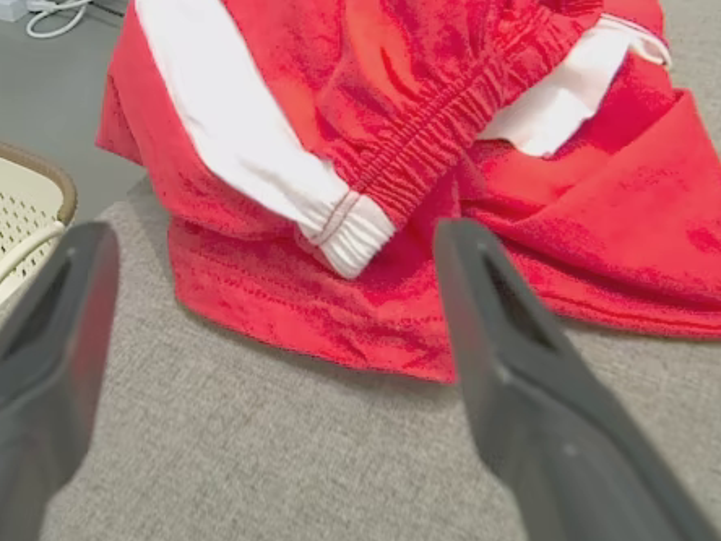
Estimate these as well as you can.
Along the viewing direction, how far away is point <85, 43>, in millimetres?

958 mm

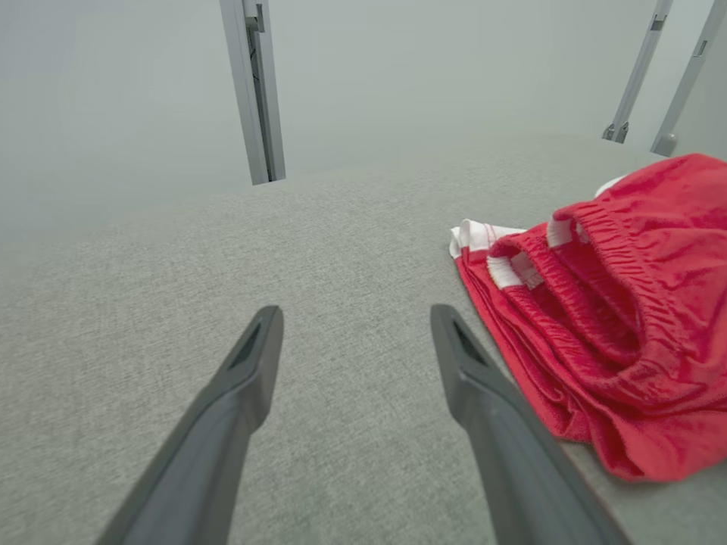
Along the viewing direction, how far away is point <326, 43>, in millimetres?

598 mm

